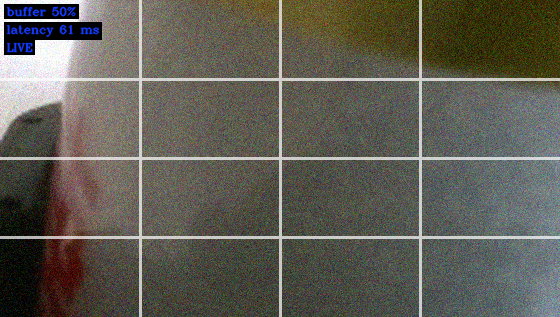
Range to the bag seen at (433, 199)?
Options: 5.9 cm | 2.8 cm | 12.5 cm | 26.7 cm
5.9 cm
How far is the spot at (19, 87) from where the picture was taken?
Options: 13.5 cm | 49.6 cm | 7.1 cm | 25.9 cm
25.9 cm
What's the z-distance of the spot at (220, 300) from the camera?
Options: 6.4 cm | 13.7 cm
6.4 cm
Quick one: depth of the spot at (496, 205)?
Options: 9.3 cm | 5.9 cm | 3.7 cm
5.9 cm
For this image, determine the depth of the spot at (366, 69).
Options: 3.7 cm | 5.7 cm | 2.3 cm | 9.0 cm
5.7 cm
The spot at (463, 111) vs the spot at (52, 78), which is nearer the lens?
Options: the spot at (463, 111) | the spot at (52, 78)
the spot at (463, 111)
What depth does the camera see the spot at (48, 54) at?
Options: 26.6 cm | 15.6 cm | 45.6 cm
26.6 cm
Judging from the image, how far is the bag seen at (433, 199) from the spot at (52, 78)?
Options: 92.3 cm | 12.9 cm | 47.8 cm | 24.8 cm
24.8 cm
